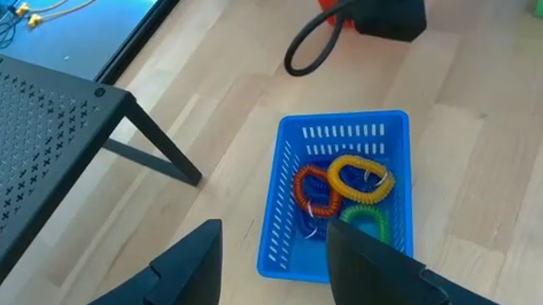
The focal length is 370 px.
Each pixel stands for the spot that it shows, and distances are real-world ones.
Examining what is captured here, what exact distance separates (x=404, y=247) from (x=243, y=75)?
0.990 feet

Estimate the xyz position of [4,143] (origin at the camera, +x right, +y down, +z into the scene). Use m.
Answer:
(-0.231, -0.008, 0.301)

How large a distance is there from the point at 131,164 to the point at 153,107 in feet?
0.300

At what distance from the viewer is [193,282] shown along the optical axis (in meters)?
0.067

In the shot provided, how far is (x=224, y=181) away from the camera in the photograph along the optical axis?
16.11 inches

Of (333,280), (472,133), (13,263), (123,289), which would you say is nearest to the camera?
(123,289)

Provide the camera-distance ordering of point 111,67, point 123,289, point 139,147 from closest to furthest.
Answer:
point 123,289 < point 139,147 < point 111,67

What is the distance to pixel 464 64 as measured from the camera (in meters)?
0.413

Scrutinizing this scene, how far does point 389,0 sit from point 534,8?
20.6cm

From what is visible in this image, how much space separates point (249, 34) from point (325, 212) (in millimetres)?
299

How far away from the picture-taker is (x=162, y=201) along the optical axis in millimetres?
417

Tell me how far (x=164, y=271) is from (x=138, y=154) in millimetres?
422

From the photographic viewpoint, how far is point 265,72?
48.2 cm

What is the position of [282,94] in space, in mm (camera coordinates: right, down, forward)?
(13, -69, 455)

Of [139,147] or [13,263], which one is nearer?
[13,263]

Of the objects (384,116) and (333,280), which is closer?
(333,280)

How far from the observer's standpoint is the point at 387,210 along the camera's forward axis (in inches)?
13.34

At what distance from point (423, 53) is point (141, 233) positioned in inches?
14.68

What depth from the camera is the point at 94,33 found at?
87.50 inches

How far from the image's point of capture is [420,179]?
35.7 centimetres

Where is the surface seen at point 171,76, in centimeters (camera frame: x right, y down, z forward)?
(-14.4, -10.9, 52.8)

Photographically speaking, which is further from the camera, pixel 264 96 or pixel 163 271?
pixel 264 96

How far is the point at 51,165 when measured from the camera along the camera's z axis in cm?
27.0
